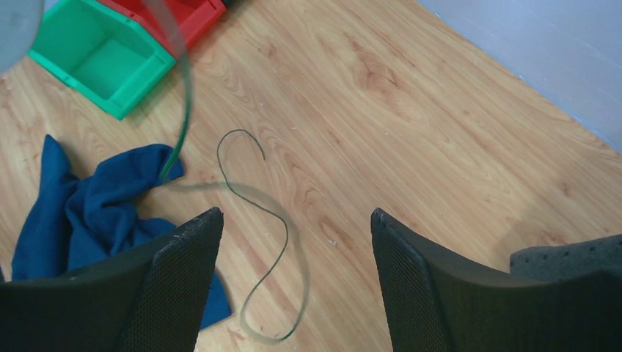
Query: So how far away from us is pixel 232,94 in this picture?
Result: 46.9 cm
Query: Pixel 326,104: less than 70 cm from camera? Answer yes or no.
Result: Yes
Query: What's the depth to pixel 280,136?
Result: 43.7 cm
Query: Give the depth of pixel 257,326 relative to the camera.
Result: 34.9 cm
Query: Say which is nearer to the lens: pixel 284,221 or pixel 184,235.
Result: Pixel 184,235
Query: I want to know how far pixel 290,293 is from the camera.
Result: 35.9 cm
